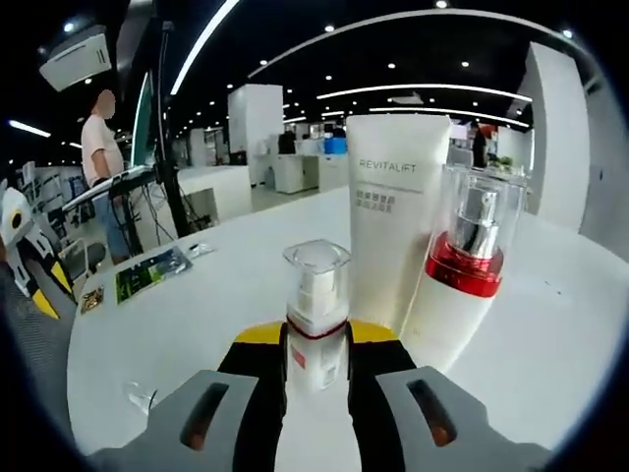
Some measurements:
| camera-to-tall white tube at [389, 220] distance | 10cm |
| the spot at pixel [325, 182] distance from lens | 297cm |
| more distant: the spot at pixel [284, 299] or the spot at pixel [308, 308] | the spot at pixel [284, 299] |
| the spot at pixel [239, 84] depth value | 368cm |
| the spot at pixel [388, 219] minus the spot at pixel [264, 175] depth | -423cm |
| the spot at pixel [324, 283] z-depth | 9cm |
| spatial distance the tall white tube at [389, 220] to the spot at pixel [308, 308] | 6cm |
